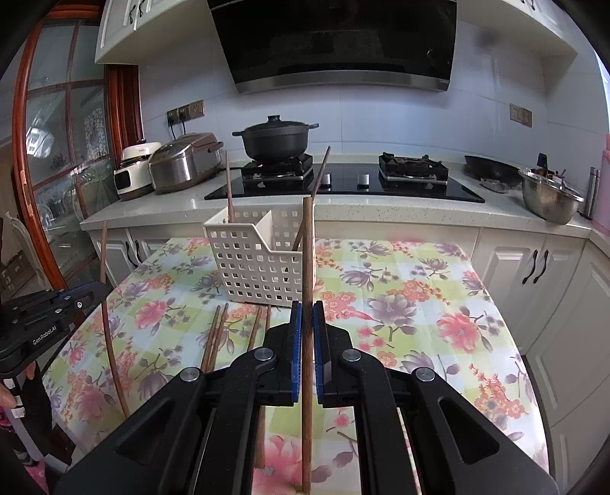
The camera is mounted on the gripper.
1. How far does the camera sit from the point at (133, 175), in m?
approx. 0.804 meters
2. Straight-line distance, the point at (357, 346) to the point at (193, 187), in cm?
approx. 83.7 centimeters
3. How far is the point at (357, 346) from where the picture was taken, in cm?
approx. 29.1 centimeters
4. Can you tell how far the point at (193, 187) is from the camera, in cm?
approx. 83.0 centimeters
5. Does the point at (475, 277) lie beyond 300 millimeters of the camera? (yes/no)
yes
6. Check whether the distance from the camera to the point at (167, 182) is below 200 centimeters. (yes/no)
yes
